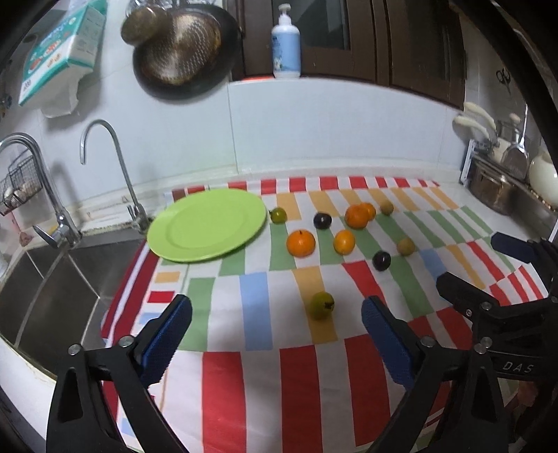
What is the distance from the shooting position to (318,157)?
47.0 cm

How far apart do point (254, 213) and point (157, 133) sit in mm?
293

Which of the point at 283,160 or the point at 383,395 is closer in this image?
the point at 383,395

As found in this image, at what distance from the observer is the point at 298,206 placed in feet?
1.368

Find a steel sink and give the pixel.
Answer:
(52, 278)

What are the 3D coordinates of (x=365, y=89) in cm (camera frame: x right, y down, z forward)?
(20.1, -33.2, 37.1)

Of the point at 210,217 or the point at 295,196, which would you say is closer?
the point at 210,217

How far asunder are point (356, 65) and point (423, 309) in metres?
0.551

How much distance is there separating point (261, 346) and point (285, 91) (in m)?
0.447

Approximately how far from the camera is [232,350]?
197 mm

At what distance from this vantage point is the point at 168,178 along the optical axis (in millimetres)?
453

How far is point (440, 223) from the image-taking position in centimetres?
35.2

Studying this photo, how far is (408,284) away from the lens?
0.808 feet

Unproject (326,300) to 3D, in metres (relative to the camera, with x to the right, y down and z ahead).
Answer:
(0.053, 0.068, 0.218)

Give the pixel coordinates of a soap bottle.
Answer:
(286, 45)

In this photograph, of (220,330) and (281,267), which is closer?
(220,330)

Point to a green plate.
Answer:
(206, 224)

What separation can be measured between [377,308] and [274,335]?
0.146 meters

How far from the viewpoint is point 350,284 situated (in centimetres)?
25.7

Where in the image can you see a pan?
(184, 48)

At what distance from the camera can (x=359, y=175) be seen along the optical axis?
487 millimetres
